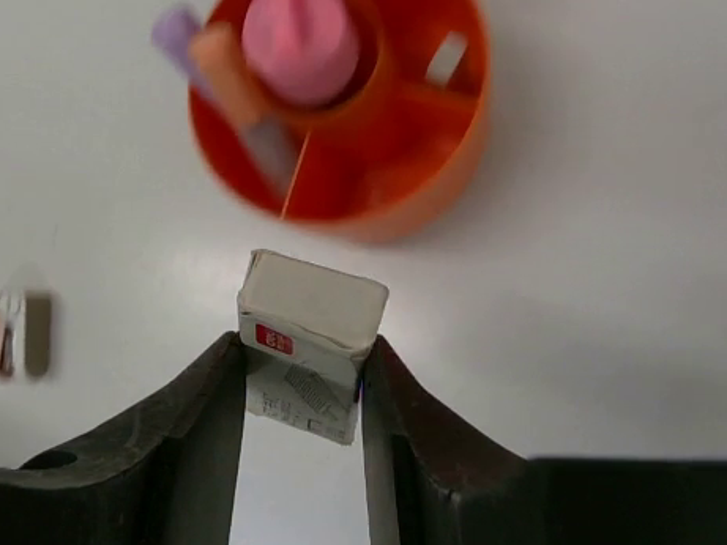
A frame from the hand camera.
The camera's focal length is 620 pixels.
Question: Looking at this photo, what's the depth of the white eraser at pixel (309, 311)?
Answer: 12.6 centimetres

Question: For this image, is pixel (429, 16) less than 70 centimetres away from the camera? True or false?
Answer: true

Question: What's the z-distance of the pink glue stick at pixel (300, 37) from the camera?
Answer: 23.7 centimetres

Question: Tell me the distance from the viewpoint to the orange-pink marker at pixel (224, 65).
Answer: 27.4 centimetres

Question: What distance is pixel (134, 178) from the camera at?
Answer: 42.5 centimetres

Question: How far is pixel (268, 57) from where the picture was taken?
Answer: 23.9 centimetres

